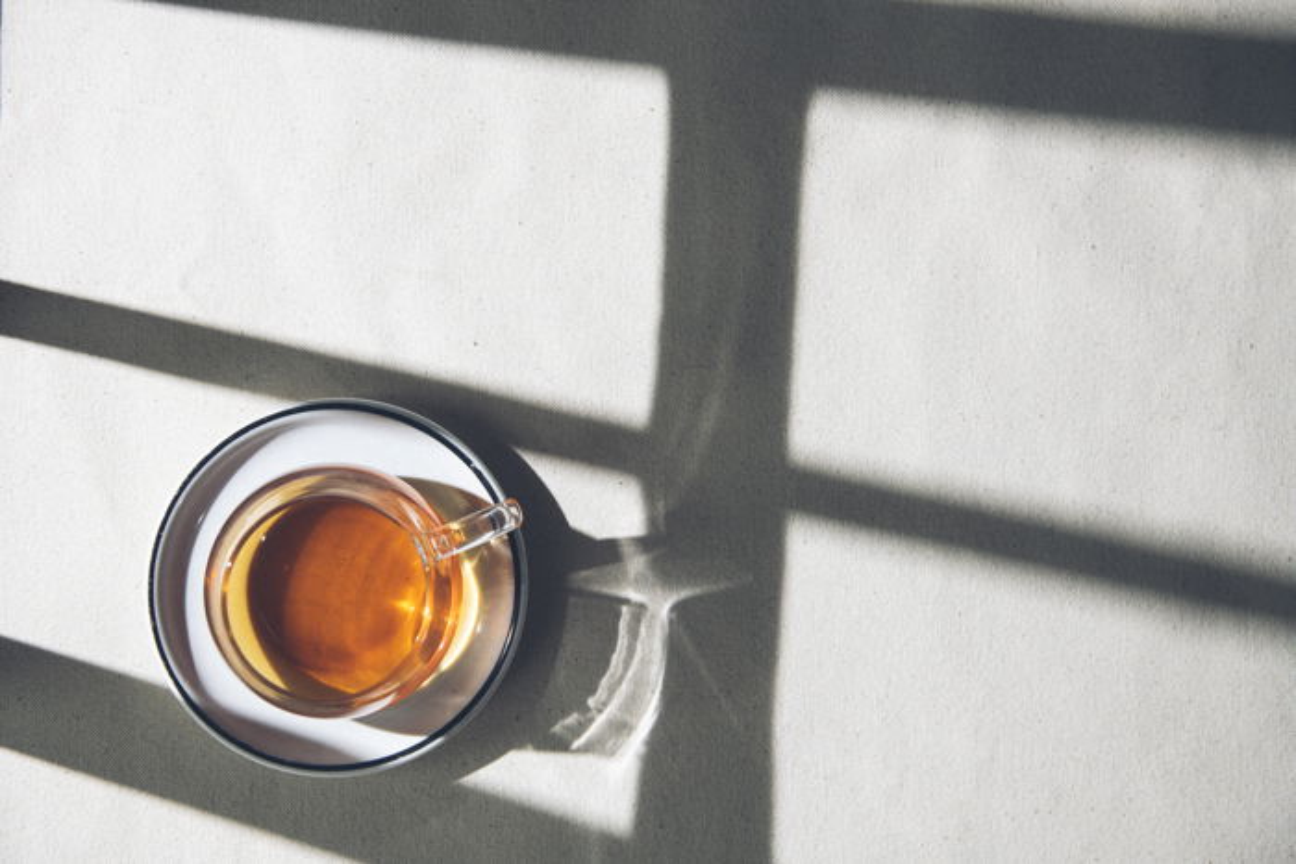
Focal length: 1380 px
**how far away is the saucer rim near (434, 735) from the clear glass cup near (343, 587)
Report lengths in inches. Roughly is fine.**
3 in

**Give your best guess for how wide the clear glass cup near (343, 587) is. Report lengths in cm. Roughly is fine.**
9 cm

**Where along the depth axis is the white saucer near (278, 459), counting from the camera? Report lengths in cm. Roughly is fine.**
54 cm

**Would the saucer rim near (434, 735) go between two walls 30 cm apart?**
yes

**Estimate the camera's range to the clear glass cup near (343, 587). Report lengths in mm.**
512 mm

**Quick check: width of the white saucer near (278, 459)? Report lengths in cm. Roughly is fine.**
15 cm

